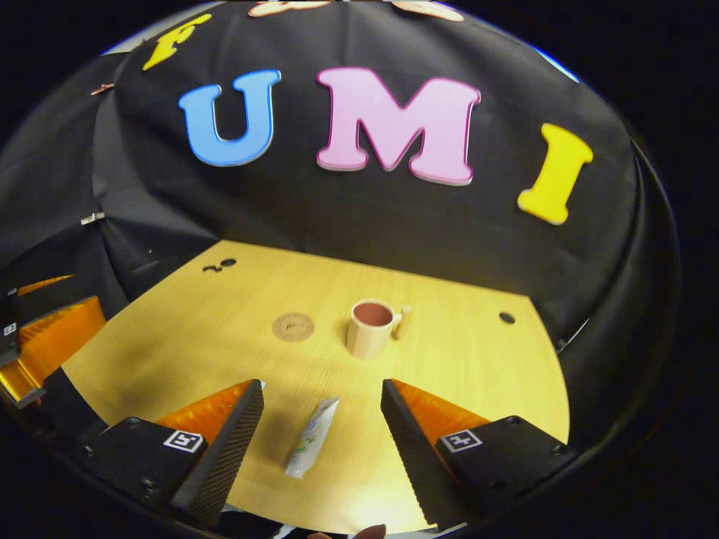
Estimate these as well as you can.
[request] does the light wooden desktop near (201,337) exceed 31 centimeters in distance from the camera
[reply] yes
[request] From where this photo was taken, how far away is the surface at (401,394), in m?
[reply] around 0.122 meters
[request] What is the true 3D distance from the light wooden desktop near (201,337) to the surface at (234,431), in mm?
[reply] around 432 millimeters
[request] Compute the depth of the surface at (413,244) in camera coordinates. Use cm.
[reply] around 64.5 centimeters
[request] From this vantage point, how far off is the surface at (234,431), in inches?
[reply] around 2.9 inches
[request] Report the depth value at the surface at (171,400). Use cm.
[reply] around 25.2 centimeters
